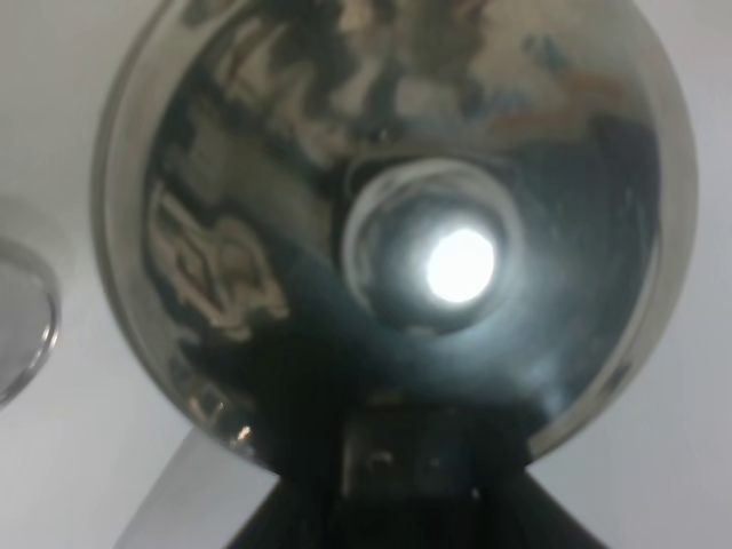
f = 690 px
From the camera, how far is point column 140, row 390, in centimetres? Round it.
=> Looks like 35 centimetres.
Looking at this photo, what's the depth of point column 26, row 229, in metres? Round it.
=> Roughly 0.22 metres from the viewpoint.
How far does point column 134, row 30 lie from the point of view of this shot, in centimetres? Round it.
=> I'd estimate 20 centimetres.
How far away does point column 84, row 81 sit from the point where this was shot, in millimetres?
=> Around 198 millimetres.
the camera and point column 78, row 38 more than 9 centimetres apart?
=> Yes.
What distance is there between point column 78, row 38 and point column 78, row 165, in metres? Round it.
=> 0.04 metres or so.
